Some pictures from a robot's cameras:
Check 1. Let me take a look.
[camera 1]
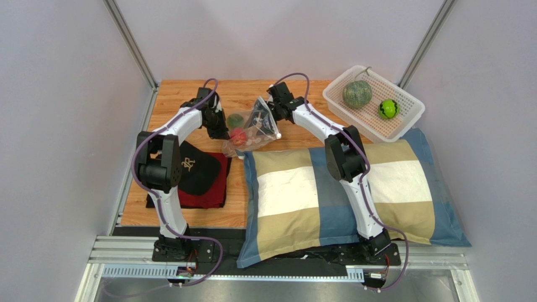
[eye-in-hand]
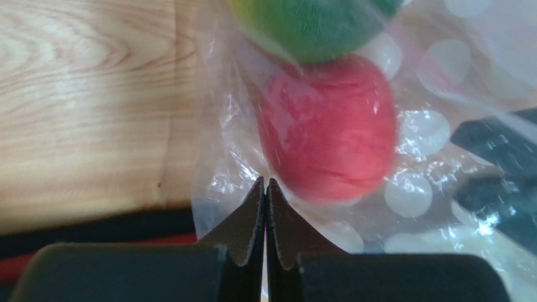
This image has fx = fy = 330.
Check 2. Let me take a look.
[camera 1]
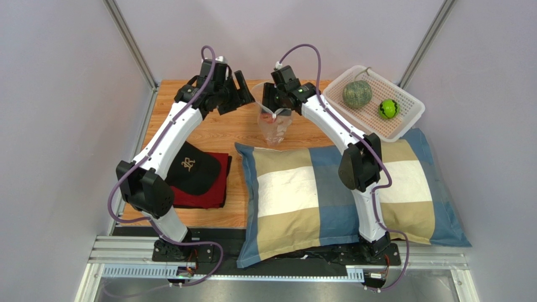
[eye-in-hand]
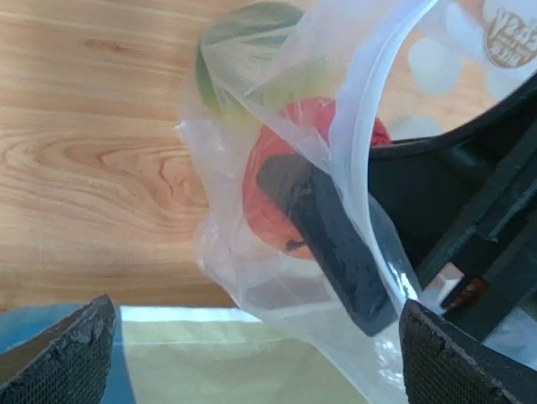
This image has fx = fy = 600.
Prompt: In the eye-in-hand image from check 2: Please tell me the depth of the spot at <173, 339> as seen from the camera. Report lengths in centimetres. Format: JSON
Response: {"value_cm": 33.9}

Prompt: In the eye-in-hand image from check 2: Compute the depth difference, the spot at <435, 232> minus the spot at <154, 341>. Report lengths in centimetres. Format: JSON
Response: {"value_cm": -14.8}

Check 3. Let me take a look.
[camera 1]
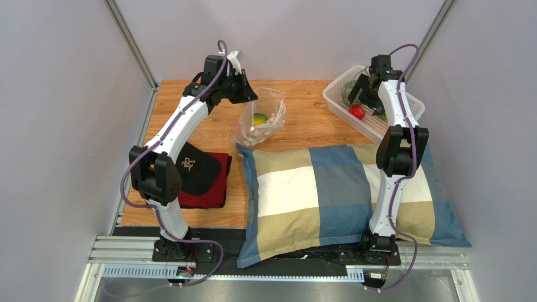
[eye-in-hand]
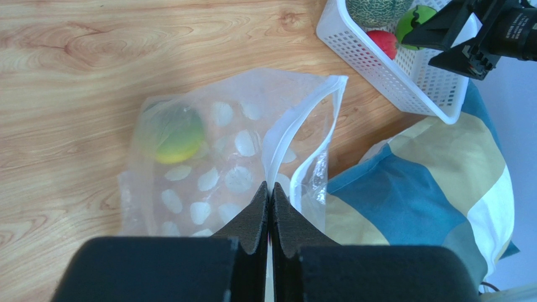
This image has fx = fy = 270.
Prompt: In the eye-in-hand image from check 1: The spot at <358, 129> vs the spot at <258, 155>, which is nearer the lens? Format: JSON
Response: {"value": "spot at <358, 129>"}

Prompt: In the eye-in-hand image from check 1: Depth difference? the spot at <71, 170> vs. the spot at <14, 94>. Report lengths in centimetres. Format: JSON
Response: {"value_cm": 2.5}

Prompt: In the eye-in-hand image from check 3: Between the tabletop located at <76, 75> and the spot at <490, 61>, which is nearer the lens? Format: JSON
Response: {"value": "tabletop located at <76, 75>"}

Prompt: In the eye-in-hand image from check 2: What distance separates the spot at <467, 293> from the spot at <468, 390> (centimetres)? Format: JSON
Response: {"value_cm": 9.2}

